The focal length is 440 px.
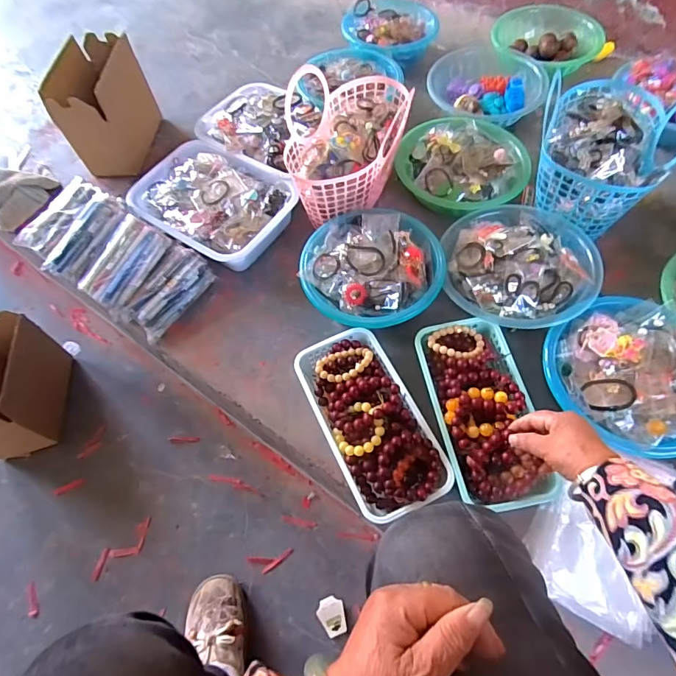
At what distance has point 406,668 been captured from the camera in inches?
10.18

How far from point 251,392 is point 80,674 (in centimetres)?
41.0

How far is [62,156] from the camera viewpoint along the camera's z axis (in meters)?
0.987

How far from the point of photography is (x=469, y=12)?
1.198 metres

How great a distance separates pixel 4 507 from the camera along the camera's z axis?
78.8 centimetres

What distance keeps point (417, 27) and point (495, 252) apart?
0.702 m

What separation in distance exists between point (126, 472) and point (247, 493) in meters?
0.231

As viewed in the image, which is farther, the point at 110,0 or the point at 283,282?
the point at 110,0

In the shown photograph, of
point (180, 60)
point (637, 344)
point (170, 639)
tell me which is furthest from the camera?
point (180, 60)

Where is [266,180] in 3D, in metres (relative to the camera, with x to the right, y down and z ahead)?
(-0.131, -0.291, 0.809)

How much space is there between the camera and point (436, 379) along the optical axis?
647 millimetres

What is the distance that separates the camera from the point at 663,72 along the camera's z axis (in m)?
0.860

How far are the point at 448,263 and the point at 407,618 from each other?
1.758 ft

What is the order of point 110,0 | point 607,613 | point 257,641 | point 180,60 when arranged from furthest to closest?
point 110,0 → point 180,60 → point 257,641 → point 607,613

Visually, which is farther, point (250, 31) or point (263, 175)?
point (250, 31)

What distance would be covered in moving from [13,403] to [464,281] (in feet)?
2.509

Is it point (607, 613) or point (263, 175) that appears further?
point (263, 175)

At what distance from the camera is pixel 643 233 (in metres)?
0.812

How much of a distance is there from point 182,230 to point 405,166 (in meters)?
0.422

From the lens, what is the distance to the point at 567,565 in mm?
506

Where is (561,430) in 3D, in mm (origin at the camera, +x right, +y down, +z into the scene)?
(238, 98, 466)

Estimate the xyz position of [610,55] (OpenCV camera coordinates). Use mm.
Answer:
(669, -694, 1074)

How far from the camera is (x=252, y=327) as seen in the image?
29.45 inches
